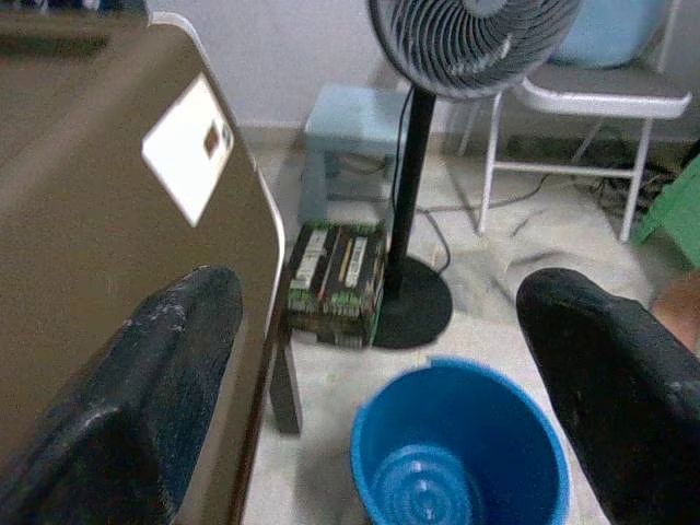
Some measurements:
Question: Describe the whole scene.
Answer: An indoor room with a pale floor is seen between two dark gripper fingers, with a blue bucket in front and a large brown object with a white square on it to the left. A black pedestal fan stands in the middle beside a dark box with green markings. Behind them are a light blue stool, a chair with a white metal frame, some loose cables and a pale wall.

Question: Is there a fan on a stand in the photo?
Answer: Yes, there is.

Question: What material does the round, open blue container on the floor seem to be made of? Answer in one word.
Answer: Plastic

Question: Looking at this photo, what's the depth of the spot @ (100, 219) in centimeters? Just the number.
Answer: 18.6

